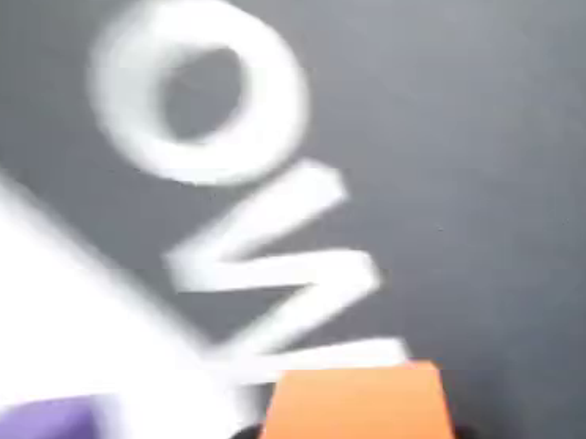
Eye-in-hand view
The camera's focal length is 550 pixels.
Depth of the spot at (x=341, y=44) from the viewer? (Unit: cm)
12.3 cm.
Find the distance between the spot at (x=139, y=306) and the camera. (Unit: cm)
14.1 cm.
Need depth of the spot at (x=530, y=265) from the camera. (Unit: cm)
12.2 cm.
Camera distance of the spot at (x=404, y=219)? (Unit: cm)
12.6 cm.
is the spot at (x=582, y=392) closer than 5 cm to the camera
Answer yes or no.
No.
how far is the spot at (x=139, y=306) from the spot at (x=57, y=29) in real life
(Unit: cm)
6.8 cm.
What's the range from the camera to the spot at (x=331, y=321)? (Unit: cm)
13.3 cm.
